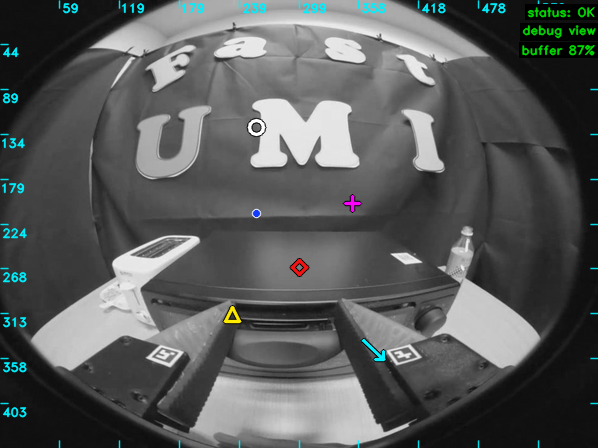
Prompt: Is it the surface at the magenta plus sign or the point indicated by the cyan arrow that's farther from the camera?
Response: surface at the magenta plus sign

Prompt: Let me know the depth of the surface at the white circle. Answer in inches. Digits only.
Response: 22.9

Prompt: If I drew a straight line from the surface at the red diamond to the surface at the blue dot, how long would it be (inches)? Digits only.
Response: 16.1

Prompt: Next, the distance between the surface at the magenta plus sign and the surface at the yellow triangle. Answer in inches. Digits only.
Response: 21.7

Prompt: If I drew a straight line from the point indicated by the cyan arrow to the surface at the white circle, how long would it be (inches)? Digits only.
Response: 27.5

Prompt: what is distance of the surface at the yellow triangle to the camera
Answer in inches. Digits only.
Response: 4.8

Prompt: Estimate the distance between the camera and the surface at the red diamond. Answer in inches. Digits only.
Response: 8.0

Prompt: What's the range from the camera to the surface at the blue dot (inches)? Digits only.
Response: 22.9

